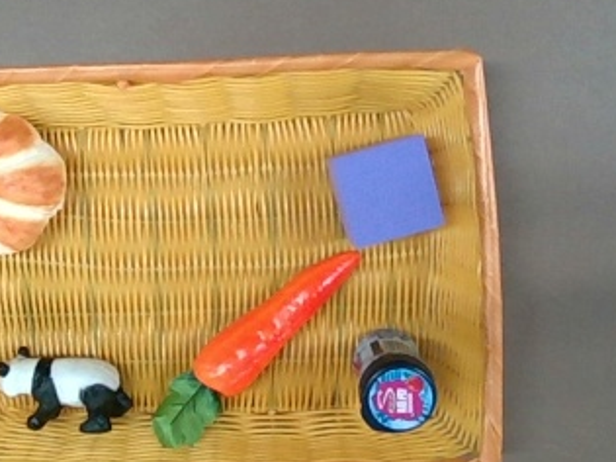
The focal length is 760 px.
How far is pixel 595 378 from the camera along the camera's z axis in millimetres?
576

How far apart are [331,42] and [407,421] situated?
0.876ft

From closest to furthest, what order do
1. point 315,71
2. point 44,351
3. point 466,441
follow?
point 315,71, point 466,441, point 44,351

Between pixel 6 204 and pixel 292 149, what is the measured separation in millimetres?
200

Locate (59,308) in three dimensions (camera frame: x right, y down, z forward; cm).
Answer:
(-18.5, 5.7, 55.5)

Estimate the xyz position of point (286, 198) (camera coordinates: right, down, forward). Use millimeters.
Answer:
(-16, -23, 551)

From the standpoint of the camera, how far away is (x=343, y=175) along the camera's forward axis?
1.603ft

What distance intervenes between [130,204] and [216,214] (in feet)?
0.207

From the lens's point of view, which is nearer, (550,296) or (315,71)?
(315,71)

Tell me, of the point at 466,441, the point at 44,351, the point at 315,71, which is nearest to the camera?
the point at 315,71

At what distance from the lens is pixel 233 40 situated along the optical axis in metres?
0.542

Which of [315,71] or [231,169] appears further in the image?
[231,169]

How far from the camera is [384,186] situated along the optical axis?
49.0 centimetres

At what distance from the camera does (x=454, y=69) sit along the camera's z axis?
486 mm

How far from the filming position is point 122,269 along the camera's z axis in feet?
1.816

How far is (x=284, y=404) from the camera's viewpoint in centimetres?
56.6

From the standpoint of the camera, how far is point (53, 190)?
50.8cm

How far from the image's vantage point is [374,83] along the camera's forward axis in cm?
50.1

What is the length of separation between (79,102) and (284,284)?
192 millimetres

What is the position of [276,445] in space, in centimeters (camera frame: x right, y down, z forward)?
(-2.3, 15.2, 53.9)

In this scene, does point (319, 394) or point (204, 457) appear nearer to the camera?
point (204, 457)

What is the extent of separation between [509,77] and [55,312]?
1.223 ft

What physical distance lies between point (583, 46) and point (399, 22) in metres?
0.132
